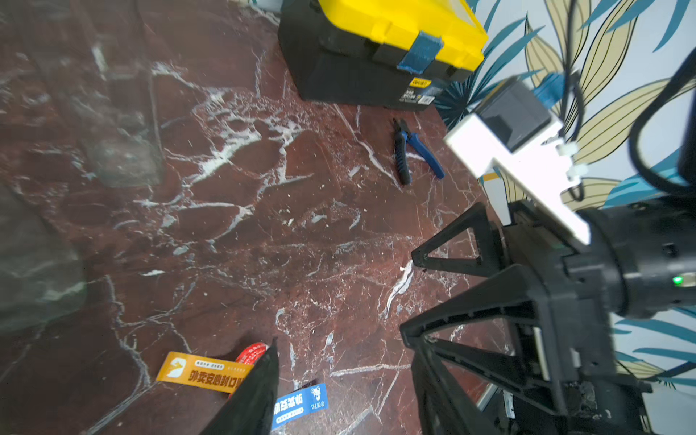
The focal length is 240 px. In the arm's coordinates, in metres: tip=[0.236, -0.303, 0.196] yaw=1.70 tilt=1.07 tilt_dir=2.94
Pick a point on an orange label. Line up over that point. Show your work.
Orange label: pixel (211, 373)
Where the gripper would land: (249, 360)
Offset right in the image ≈ -0.032 m
Offset up in the image ≈ -0.010 m
Image right, in the arm's axes = (cos(yaw), sin(yaw)) = (cos(1.70), sin(1.70)) = (-0.129, 0.992)
Image up, in the arm's axes = (-sin(yaw), cos(yaw)) = (-0.992, -0.129)
Move = offset right × image right + offset up × image up = -0.032 × (-0.129, 0.992) + (-0.010) × (-0.992, -0.129) = (0.014, -0.030) m
Goal = tip + move = (0.236, -0.303) + (0.014, -0.030) = (0.250, -0.333) m
Length of the move = √(0.014² + (-0.030)²) = 0.033 m
Lined up to begin with (within 0.02 m)? 0.033 ≥ 0.02, so no
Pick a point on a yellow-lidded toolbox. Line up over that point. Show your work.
Yellow-lidded toolbox: pixel (365, 52)
Where the gripper would land: (249, 360)
Offset right in the image ≈ 0.069 m
Offset up in the image ≈ 0.362 m
Image right, in the arm's axes = (cos(yaw), sin(yaw)) = (cos(1.70), sin(1.70)) = (-0.129, 0.992)
Image up, in the arm's axes = (-sin(yaw), cos(yaw)) = (-0.992, -0.129)
Move = offset right × image right + offset up × image up = 0.069 × (-0.129, 0.992) + 0.362 × (-0.992, -0.129) = (-0.368, 0.022) m
Goal = tip + move = (0.236, -0.303) + (-0.368, 0.022) = (-0.132, -0.281) m
Length of the move = √((-0.368)² + 0.022²) = 0.369 m
Lined up to begin with (within 0.02 m)? 0.369 ≥ 0.02, so no
